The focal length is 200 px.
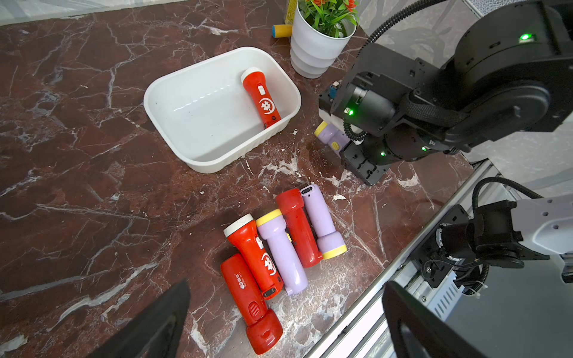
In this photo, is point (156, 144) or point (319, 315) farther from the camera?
point (156, 144)

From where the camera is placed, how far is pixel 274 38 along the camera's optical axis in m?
0.509

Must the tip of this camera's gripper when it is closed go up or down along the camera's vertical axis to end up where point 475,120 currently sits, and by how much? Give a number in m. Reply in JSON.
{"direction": "up", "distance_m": 0.092}

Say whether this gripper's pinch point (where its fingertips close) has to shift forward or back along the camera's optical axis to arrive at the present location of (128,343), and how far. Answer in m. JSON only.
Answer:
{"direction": "back", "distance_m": 0.034}

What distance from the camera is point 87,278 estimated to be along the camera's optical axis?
0.881 feet

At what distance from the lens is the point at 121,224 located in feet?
0.977

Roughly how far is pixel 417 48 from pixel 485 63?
592 mm

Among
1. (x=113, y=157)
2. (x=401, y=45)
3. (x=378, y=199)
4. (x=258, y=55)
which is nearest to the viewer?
(x=113, y=157)

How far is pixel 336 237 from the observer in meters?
0.332

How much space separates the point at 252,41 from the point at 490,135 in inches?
19.39

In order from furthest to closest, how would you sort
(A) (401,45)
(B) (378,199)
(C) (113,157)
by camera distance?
(A) (401,45)
(B) (378,199)
(C) (113,157)

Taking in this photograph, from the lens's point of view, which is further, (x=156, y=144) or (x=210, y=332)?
(x=156, y=144)

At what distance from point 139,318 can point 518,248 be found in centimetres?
46.2

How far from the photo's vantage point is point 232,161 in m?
0.352

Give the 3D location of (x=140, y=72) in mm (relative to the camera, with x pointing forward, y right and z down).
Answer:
(384, -278, -190)

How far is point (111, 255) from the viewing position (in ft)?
0.928

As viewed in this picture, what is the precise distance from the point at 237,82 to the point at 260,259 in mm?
333

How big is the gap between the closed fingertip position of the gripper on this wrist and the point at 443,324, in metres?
0.060

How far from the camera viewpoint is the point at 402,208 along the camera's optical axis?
0.439m

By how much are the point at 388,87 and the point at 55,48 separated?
552 millimetres

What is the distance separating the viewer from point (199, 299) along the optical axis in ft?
0.960

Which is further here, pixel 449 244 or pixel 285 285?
pixel 449 244

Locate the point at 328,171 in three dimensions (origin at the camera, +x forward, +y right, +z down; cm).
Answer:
(42.1, 9.2, -1.2)

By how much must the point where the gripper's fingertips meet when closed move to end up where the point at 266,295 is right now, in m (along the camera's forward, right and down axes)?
(0.194, -0.027, 0.108)

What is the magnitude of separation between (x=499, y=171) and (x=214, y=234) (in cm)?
76.6

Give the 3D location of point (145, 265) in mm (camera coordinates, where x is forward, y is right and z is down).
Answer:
(289, -201, 118)

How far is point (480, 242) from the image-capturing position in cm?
33.2
